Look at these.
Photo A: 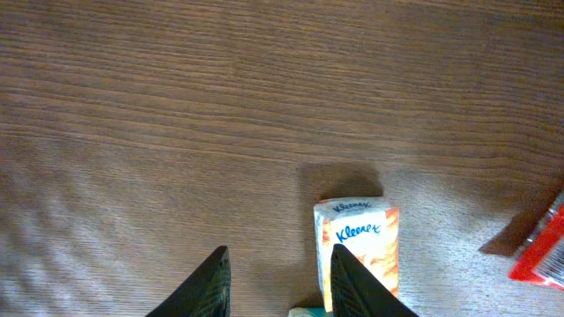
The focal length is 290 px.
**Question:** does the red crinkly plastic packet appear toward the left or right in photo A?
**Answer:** right

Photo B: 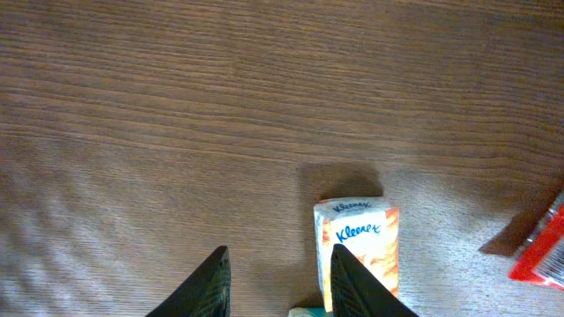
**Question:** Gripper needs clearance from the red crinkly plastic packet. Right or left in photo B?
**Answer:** left

